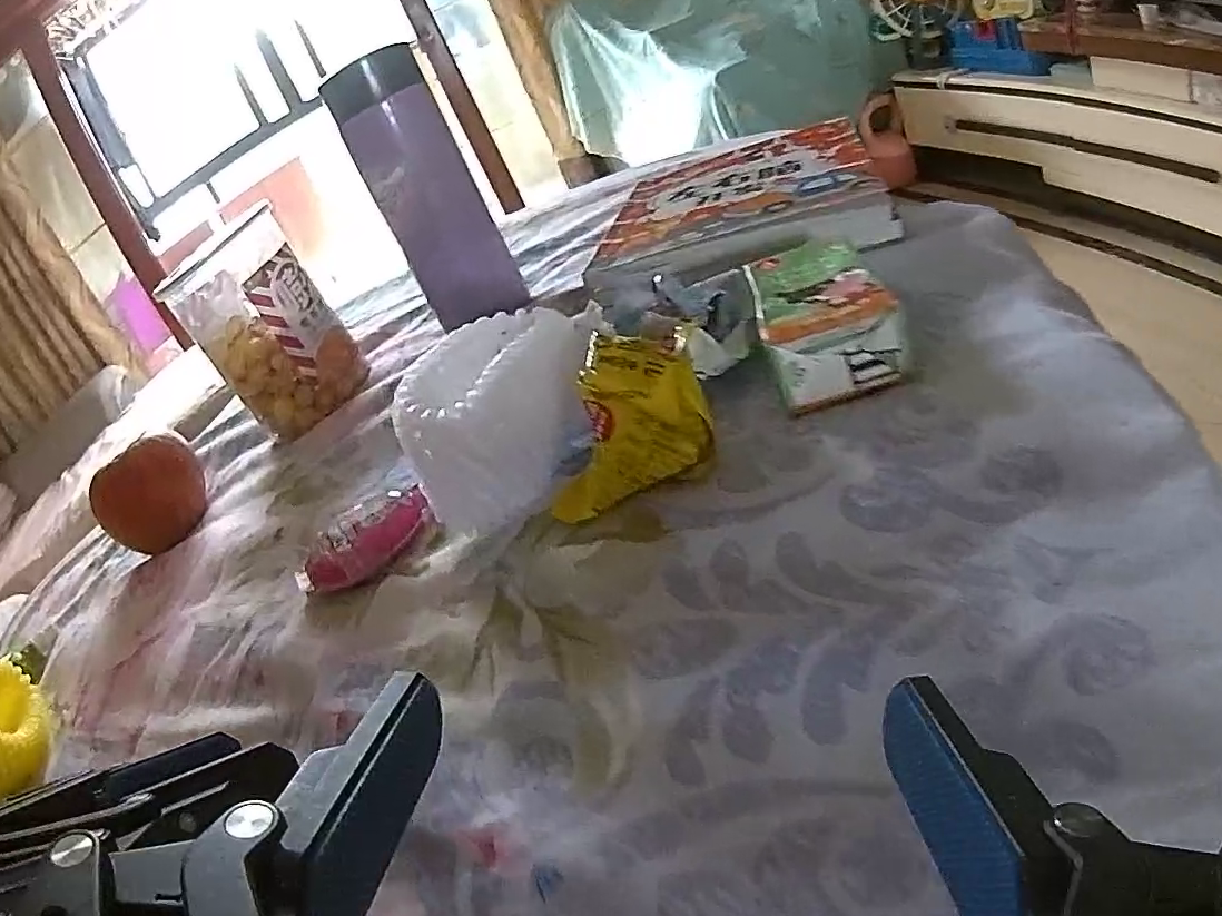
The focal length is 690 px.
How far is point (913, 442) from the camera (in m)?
0.20
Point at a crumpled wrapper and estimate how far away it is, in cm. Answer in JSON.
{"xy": [678, 303], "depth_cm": 27.5}
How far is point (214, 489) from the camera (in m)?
0.44
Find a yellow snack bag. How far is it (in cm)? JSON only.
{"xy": [644, 425], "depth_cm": 21.6}
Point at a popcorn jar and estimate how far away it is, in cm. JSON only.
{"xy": [272, 342], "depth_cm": 39.2}
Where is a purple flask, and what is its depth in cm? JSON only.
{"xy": [422, 191], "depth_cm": 36.1}
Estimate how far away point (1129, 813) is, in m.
0.10
